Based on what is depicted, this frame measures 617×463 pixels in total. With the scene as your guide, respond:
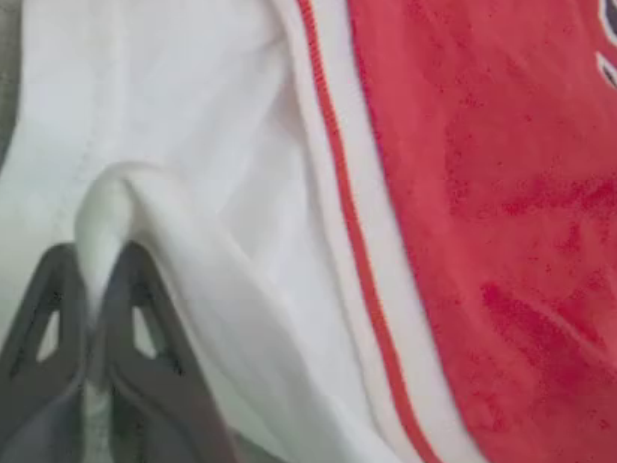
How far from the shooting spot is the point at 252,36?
0.16 m

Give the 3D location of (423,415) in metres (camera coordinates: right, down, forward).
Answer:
(0.022, 0.037, 0.164)

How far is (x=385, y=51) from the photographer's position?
0.572 feet

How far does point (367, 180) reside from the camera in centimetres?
16.5

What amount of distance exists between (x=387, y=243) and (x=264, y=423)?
0.162ft

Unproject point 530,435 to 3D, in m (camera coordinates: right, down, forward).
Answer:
(0.044, 0.042, 0.175)

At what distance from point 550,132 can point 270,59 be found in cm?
7.3

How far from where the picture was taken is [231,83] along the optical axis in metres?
0.15

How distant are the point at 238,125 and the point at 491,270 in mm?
69

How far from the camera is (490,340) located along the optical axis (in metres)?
0.18

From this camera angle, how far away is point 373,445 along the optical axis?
0.14 meters

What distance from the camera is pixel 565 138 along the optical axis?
0.653 feet

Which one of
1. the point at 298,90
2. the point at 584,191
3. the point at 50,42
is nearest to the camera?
the point at 50,42

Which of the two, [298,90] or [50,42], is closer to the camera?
[50,42]

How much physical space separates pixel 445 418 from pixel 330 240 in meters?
0.04

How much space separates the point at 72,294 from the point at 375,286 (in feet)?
0.26

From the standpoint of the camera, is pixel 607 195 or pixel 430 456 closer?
pixel 430 456

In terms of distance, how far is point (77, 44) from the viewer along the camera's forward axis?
134 millimetres

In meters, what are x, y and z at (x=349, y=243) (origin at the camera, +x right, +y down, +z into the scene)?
(0.008, 0.002, 0.161)

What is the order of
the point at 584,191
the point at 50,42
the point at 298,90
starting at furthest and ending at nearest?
the point at 584,191 > the point at 298,90 > the point at 50,42

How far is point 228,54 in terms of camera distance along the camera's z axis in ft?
0.50

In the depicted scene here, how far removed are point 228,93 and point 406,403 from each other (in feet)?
0.24

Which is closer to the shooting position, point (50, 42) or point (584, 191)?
point (50, 42)
